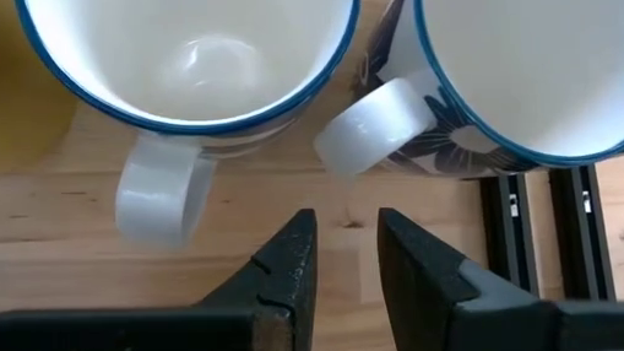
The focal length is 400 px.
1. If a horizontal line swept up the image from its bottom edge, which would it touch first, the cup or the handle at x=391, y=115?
the handle
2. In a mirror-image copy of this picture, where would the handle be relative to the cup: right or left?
left
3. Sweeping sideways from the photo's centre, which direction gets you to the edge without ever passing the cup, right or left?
right
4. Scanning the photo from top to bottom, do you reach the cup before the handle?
yes
